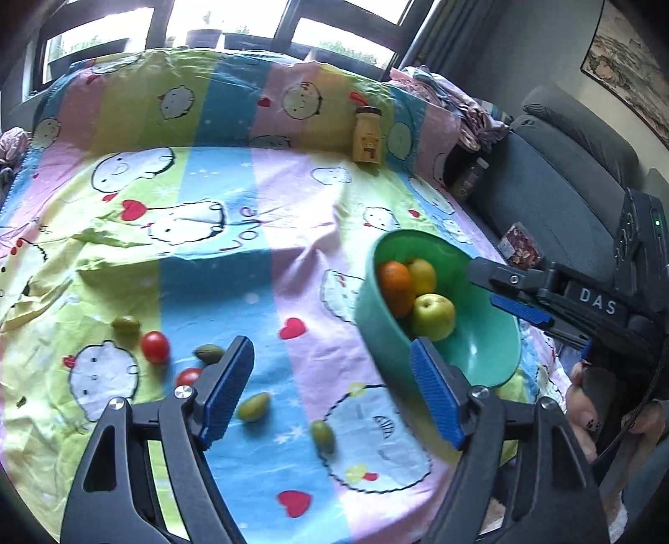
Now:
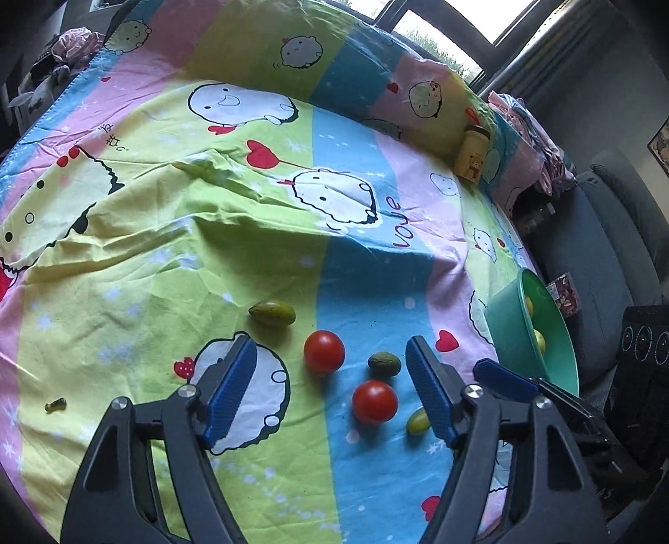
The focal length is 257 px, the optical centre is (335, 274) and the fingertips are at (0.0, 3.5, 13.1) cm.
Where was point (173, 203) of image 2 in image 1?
[73, 264]
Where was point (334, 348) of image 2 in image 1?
[159, 343]
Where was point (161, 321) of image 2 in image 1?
[58, 335]
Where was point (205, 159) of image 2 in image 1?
[89, 227]
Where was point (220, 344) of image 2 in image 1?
[94, 348]
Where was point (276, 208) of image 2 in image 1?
[132, 249]
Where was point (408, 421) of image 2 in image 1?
[240, 406]
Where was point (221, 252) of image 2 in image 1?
[95, 289]
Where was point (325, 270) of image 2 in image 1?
[161, 286]
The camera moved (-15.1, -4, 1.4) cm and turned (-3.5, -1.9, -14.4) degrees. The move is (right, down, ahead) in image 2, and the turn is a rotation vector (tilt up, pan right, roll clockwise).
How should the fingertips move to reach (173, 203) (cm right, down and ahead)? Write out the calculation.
In image 1: (73, 264)
Lens distortion: too large to triangulate
Estimated depth ~ 16.5 cm
Right of the camera ~ -12.6 cm
Down from the camera ~ -5.5 cm
From the fingertips = (right, down, depth) - fingertips = (-12.6, -5.5, 16.5) - (0.0, 3.5, 13.1) = (-12.6, -9.0, 3.4) cm
Would closing now pinch that exact spot? no
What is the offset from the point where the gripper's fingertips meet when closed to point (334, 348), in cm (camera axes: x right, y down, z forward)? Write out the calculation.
In image 1: (159, 343)
Lens distortion: too large to triangulate
Estimated depth ~ 16.1 cm
Right of the camera ~ -0.1 cm
Down from the camera ~ 4.8 cm
From the fingertips = (right, down, depth) - fingertips = (-0.1, 4.8, 16.1) - (0.0, 3.5, 13.1) = (-0.1, 1.3, 3.0) cm
Would closing now pinch that exact spot? no
